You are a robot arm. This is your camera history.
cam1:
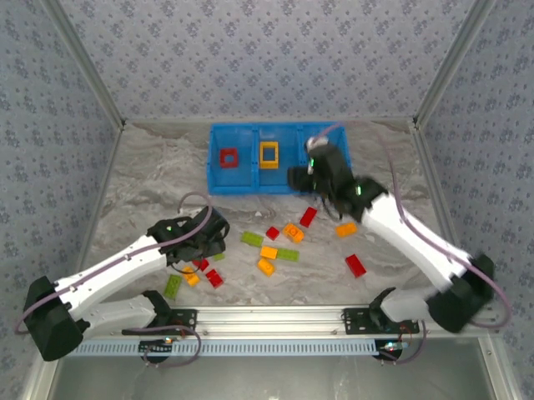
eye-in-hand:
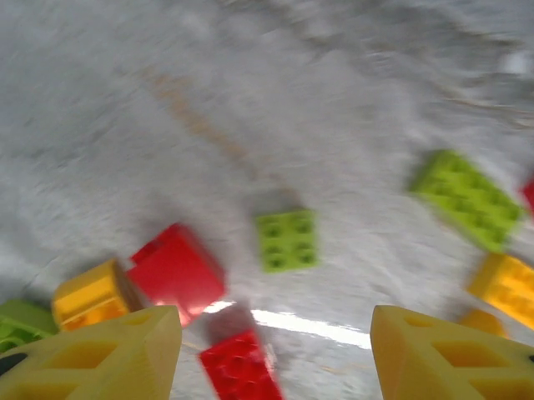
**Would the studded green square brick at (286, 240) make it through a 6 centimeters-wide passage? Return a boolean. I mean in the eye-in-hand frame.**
true

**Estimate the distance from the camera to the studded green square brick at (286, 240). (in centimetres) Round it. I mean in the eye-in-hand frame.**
17 centimeters

